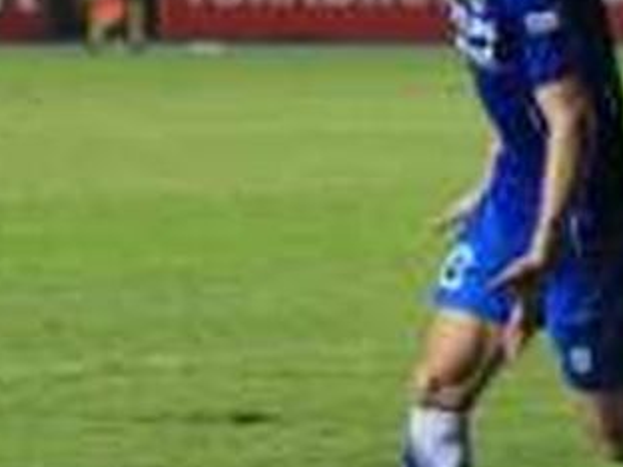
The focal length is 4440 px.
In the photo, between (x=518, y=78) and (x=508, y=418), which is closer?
(x=518, y=78)

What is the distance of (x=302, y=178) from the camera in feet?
87.5

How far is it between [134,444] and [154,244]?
27.4 ft

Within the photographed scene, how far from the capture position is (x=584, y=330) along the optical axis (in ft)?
32.3

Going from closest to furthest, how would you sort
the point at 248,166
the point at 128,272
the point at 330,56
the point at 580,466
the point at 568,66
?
the point at 568,66 → the point at 580,466 → the point at 128,272 → the point at 248,166 → the point at 330,56

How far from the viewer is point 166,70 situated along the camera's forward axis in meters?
42.6

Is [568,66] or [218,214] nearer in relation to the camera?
[568,66]

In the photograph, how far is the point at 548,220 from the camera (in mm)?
9591

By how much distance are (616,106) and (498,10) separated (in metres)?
0.37

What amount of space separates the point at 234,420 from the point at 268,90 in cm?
2345

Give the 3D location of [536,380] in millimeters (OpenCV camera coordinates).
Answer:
(803, 525, 15840)

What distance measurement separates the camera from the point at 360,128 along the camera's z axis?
31670mm

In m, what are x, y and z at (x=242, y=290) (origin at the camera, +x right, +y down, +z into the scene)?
(-0.30, 0.25, 19.35)

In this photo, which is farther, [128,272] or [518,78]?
[128,272]

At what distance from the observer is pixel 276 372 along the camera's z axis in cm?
1599

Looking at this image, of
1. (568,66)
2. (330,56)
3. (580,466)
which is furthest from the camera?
(330,56)

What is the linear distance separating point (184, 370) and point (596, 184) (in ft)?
21.2

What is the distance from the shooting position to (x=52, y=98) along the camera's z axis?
3701 centimetres

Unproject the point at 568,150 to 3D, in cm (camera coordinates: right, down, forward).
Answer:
(56, -18, 961)

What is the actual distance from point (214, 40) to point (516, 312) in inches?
1528

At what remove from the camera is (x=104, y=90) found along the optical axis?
125 ft

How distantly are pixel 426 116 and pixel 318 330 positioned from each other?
50.8 feet

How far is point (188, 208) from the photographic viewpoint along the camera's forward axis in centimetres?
2461
